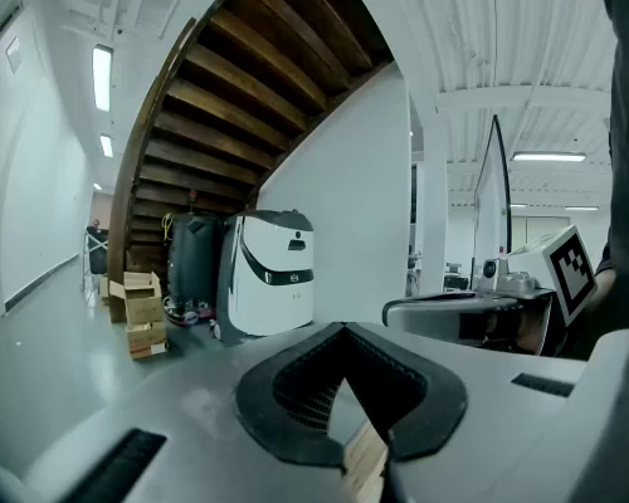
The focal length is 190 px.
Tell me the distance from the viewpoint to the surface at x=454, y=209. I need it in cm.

421.2 cm

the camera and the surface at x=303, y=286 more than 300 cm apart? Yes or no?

no

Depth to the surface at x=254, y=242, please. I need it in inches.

49.7 in

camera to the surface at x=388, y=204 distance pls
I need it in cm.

130.6 cm

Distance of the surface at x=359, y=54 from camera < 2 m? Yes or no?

yes

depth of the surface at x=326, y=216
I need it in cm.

164.1 cm

